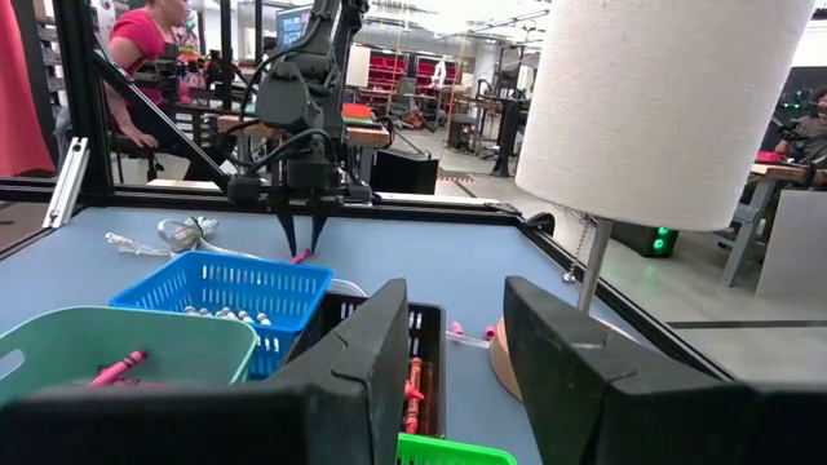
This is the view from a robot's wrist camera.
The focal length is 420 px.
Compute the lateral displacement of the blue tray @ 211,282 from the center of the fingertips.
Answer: 219 mm left
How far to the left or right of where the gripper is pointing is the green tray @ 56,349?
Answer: 267 mm left
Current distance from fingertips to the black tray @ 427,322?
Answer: approximately 273 mm
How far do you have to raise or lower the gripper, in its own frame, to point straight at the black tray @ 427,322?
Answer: 151 mm down
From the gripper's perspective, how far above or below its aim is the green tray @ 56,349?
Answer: 128 mm down
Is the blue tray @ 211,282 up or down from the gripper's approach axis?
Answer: down
